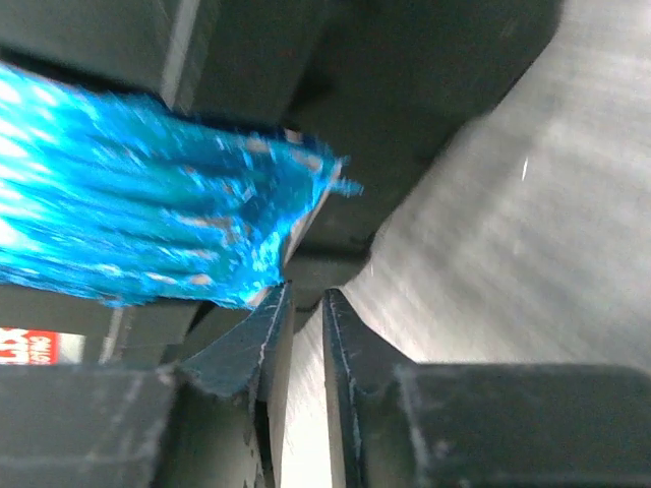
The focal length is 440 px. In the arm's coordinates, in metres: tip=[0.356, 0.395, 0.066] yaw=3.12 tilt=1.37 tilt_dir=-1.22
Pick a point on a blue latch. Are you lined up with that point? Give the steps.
Blue latch: pixel (125, 173)
Going straight down, the gripper lands at: (417, 305)
Error right in the image ≈ 0.006 m (measured in the arm's xy plane; from this camera angle, the point appears left of the landing spot)
Error up in the image ≈ 0.028 m
Image right, in the arm's axes = (cos(yaw), sin(yaw)) = (cos(3.12), sin(3.12)) = (-1.000, 0.022)
Image up, in the arm's axes = (-sin(yaw), cos(yaw)) = (-0.022, -1.000)
Move = error right × image right + error up × image up = 0.006 × (-1.000, 0.022) + 0.028 × (-0.022, -1.000) = (-0.007, -0.028) m
Target = tip + move = (0.356, 0.395) + (-0.007, -0.028) = (0.349, 0.367) m
Distance to move = √((-0.007)² + (-0.028)²) = 0.029 m
Lined up (within 0.02 m)? 0.029 ≥ 0.02, so no
